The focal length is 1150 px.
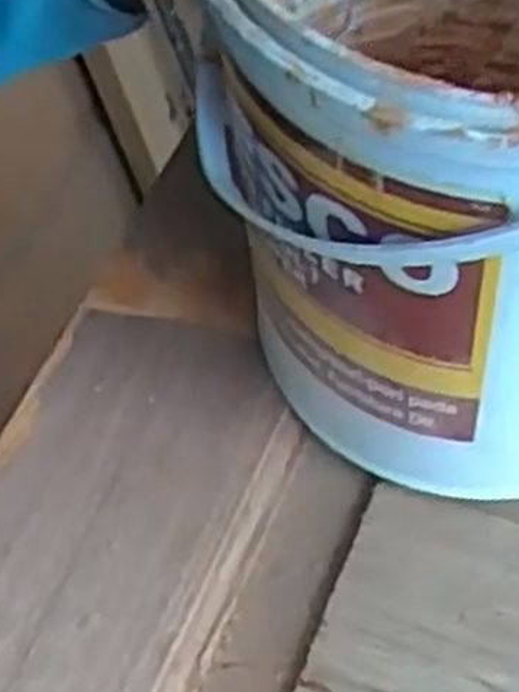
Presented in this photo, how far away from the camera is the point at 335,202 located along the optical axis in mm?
307

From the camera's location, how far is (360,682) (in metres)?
0.383

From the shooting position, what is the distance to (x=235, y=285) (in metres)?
0.455

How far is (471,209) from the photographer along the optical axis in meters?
0.280

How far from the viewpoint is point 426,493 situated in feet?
1.353

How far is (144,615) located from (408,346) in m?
0.137

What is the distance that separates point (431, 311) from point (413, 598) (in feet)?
0.400

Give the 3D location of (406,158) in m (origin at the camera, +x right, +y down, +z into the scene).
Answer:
(0.035, -0.044, 0.271)

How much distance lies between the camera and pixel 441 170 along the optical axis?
0.875 feet

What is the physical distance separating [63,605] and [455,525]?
0.462 feet

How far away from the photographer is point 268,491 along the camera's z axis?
0.427 metres

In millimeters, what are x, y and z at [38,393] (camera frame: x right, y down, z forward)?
(-83, 19, 450)

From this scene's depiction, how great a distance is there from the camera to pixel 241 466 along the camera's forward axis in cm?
42.9

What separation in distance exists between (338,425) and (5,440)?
0.418 ft

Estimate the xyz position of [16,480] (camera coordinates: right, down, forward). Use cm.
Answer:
(-8.9, 5.0, 43.3)

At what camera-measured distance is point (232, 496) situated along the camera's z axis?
1.389 ft

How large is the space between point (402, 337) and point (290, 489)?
4.33 inches
